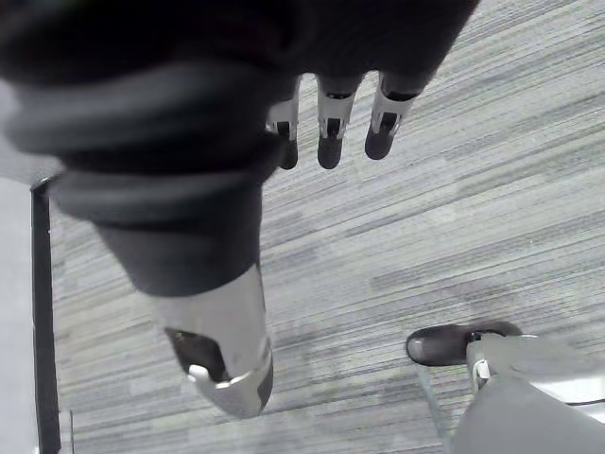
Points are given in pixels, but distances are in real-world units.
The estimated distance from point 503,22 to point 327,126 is 79 cm.
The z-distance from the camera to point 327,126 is 14 cm.
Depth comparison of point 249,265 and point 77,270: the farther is point 77,270.
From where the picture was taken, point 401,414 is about 53 cm away.
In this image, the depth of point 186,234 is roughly 6 cm.
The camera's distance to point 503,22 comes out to 63 cm.
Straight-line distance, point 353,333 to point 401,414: 16 cm.
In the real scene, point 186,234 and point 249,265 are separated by 2 cm, point to point.
